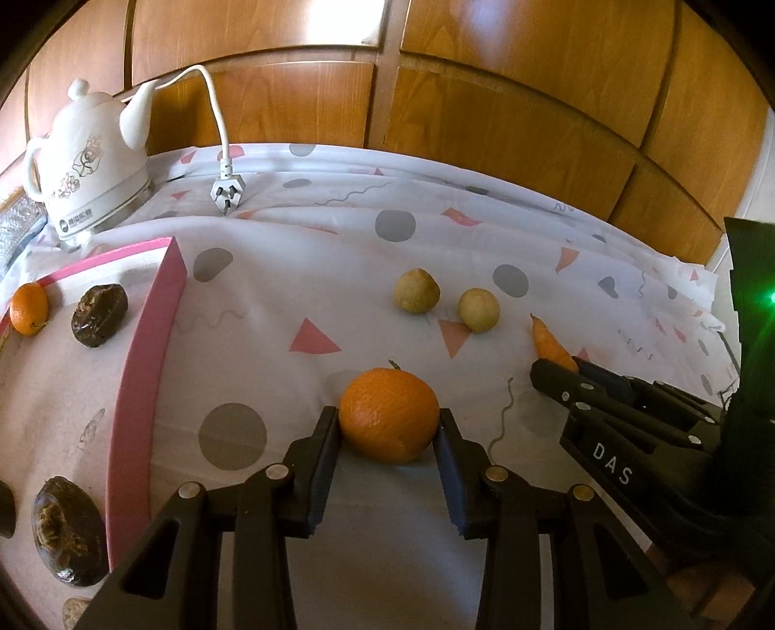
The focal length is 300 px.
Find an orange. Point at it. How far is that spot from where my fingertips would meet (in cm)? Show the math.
Where the fingertips would meet: at (384, 414), depth ≈ 13.1 cm
Orange: at (388, 412), depth ≈ 10.3 cm
Ahead = object depth - fingertip depth = 10.3 - 13.1 = -2.8 cm
Right of the fingertips ≈ 0.2 cm
Down from the fingertips ≈ -0.8 cm
Total distance = √(ahead² + right² + down²) = √((-2.8)² + 0.2² + (-0.8)²) = 2.9 cm
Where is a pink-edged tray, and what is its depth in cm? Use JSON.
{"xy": [138, 429], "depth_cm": 8.4}
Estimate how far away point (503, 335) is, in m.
0.178
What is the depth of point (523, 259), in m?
0.229
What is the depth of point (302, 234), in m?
0.192
